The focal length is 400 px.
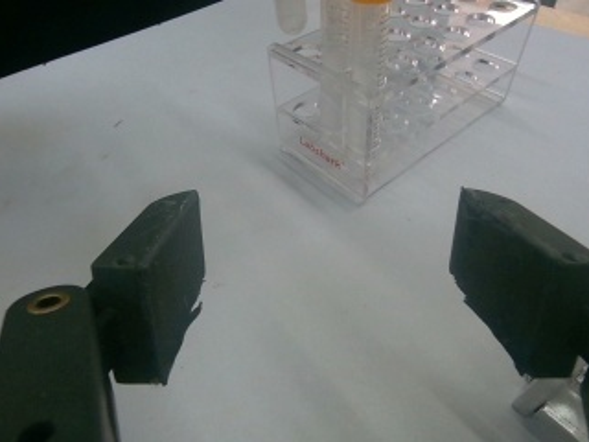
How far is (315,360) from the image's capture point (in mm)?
178

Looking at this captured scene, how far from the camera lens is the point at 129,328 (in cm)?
7.3

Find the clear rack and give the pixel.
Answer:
(389, 102)

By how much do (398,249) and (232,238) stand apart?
0.092m

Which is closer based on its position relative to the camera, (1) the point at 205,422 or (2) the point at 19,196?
(1) the point at 205,422

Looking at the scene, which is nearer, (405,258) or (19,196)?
(405,258)

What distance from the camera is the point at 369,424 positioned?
0.522 ft

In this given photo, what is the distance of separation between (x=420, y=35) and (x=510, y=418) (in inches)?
7.89

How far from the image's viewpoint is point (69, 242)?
235mm

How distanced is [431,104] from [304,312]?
0.146m

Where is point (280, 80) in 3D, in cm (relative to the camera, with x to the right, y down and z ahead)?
(-0.8, -8.6, 24.3)

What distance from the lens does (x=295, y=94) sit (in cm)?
25.4

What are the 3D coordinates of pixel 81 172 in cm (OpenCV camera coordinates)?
(-14.7, -3.4, 27.6)

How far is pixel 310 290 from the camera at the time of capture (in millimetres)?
202

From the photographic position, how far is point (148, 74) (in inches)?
14.21

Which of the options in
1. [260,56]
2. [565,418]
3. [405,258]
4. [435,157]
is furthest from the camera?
[260,56]

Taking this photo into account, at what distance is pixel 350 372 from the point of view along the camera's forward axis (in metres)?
0.173

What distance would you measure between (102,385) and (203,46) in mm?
394
